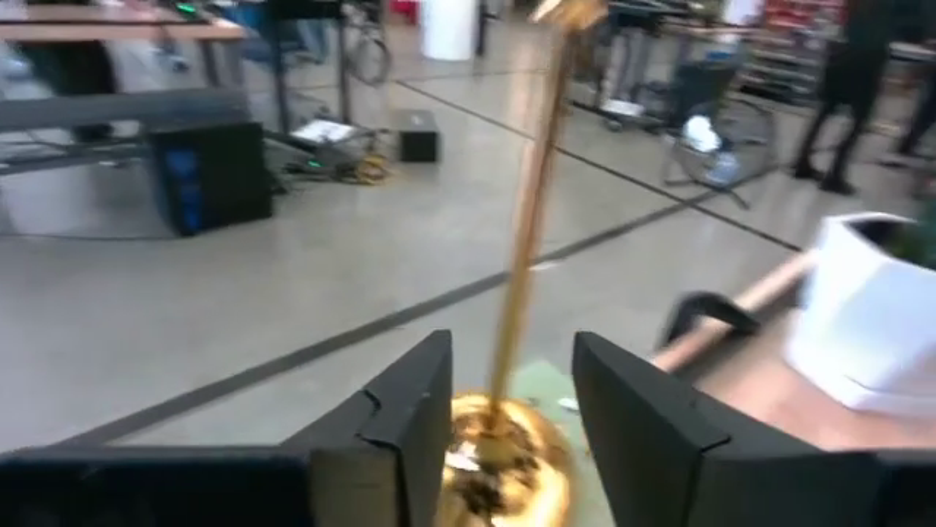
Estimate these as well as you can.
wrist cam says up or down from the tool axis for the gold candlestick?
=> down
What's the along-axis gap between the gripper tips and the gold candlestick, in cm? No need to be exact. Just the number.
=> 3
